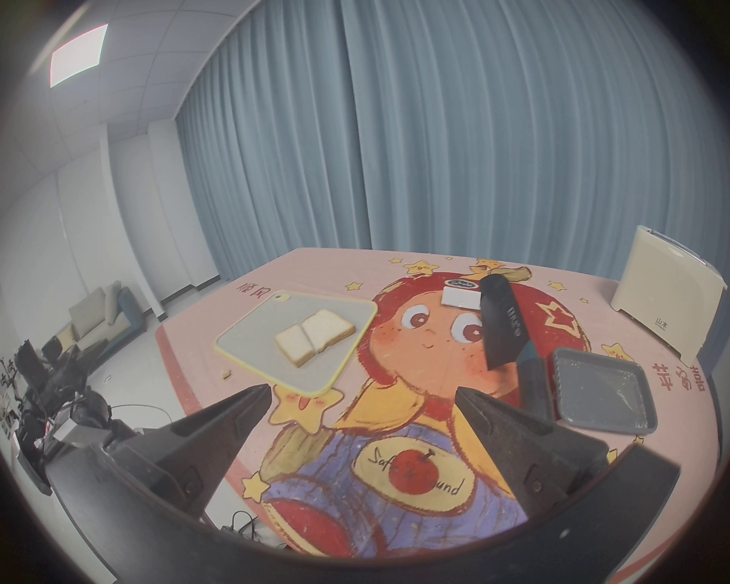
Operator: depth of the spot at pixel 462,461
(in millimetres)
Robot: 123 mm
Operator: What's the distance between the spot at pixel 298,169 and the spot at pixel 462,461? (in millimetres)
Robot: 1563 mm
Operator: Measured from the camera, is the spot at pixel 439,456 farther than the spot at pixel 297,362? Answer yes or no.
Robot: no
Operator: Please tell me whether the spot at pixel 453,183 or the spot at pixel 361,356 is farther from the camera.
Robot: the spot at pixel 453,183
